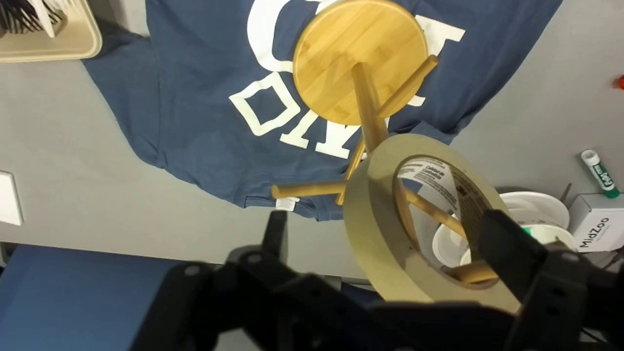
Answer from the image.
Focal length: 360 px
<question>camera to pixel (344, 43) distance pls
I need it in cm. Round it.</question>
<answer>That's 42 centimetres.</answer>
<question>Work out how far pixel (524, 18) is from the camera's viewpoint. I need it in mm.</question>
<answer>Pixel (524, 18) sits about 401 millimetres away.</answer>
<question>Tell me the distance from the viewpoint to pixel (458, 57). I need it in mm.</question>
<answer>Estimated at 435 millimetres.</answer>
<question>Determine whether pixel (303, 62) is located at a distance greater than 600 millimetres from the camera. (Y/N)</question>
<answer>N</answer>
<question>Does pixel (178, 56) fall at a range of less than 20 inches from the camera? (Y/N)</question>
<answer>Y</answer>
